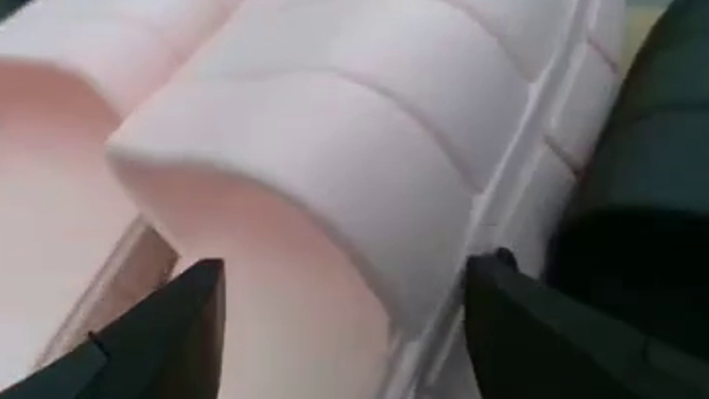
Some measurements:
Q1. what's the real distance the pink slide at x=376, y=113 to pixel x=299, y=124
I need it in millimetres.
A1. Pixel x=299, y=124 lies at a distance from the pink slide at x=376, y=113 of about 15 mm.

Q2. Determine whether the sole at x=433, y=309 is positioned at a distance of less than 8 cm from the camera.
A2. No.

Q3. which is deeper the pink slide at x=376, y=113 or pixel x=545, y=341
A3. From the camera's viewpoint, the farther of the pink slide at x=376, y=113 and pixel x=545, y=341 is the pink slide at x=376, y=113.

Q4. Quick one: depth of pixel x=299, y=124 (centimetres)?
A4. In this image, the depth of pixel x=299, y=124 is roughly 12.0 cm.

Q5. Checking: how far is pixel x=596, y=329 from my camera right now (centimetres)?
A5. Pixel x=596, y=329 has a depth from the camera of 8.0 cm.

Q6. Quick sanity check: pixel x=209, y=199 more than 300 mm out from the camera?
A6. No.

